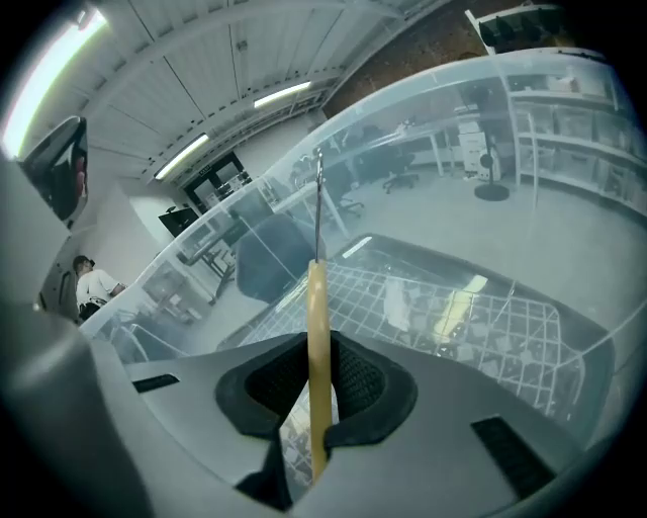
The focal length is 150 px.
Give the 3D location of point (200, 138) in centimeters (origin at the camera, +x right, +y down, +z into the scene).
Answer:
(-197.6, -198.1, 176.1)

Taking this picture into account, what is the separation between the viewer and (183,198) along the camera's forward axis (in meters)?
3.330

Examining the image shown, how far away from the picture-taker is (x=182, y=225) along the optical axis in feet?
7.370

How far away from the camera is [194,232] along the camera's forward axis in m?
0.268

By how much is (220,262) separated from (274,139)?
16.557 feet

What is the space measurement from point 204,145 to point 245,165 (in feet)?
4.520

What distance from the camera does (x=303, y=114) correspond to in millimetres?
3657

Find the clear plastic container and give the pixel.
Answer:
(484, 111)

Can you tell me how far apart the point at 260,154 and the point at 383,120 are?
5.046 m

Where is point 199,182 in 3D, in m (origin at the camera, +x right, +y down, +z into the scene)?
(-3.640, -2.270, 3.670)

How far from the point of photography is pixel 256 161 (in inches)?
154.51

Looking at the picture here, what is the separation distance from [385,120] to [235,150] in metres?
5.199

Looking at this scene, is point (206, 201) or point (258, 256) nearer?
point (258, 256)

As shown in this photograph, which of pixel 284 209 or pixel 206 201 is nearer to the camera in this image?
pixel 284 209

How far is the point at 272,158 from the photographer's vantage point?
401.5cm

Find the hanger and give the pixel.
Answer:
(316, 334)

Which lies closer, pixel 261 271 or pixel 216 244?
pixel 216 244

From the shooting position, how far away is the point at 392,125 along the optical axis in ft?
0.471

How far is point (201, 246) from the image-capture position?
0.285 metres
